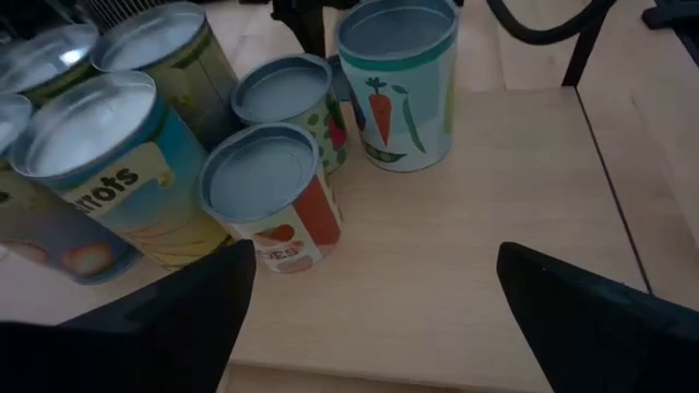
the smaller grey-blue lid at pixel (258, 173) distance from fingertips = 102 mm
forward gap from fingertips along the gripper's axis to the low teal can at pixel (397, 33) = 115 mm
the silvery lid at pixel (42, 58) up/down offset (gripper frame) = up by 63 mm
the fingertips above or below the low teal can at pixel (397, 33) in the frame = below
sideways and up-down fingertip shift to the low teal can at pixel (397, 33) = right by 14 mm / up by 75 mm
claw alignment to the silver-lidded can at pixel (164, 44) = left by 112 mm / up by 70 mm
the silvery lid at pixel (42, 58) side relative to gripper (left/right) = left
